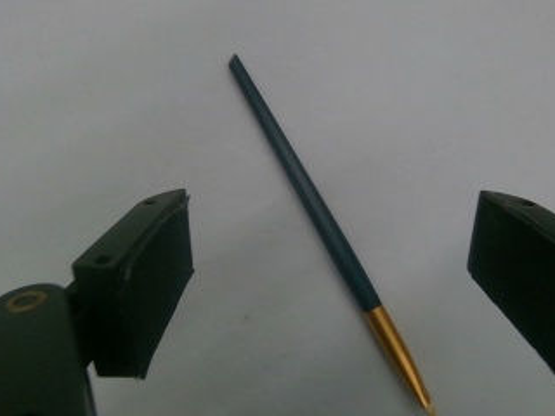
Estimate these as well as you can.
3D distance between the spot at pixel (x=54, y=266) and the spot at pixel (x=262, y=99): 3.9 inches.
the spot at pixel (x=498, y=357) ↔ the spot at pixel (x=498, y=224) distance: 2.9 inches.
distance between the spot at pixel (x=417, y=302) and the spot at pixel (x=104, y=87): 5.8 inches.
